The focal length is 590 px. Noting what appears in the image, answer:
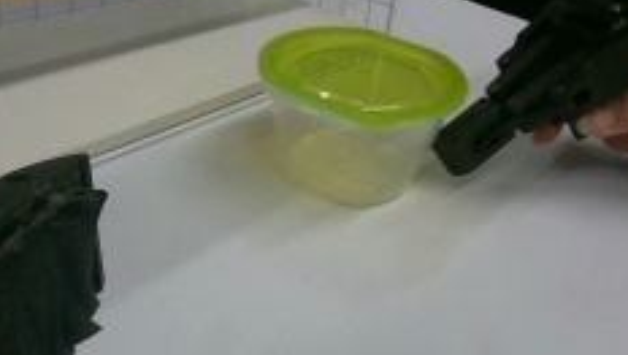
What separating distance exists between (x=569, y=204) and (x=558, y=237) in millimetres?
34

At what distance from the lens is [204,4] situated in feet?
1.526

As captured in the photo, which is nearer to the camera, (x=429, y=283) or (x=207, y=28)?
(x=429, y=283)

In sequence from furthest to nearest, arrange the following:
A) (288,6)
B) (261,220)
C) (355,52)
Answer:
(288,6) → (355,52) → (261,220)

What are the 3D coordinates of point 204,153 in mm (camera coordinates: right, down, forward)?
(-60, -14, 324)

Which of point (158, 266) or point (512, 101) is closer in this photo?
point (158, 266)

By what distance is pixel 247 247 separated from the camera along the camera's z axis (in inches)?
10.51

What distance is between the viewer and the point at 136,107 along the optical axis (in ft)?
1.077

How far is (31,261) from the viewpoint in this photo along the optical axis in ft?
0.235

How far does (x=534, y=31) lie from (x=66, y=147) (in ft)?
0.835

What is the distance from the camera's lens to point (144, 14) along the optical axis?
432 millimetres

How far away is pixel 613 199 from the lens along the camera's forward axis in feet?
1.108

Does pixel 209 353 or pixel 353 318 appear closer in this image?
pixel 209 353

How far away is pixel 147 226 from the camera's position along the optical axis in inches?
10.64

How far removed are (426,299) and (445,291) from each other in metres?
0.011

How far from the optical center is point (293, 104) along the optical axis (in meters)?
0.278

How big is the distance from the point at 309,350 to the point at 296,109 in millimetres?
114

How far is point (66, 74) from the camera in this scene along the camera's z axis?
345 mm

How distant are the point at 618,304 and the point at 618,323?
0.044 feet

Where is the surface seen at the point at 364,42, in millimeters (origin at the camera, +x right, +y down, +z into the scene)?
(28, -77, 329)

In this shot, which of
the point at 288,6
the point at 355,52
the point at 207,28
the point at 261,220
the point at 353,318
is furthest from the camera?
the point at 288,6

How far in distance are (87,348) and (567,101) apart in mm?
240

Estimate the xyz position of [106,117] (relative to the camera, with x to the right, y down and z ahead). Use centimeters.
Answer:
(-11.0, -3.2, 31.3)
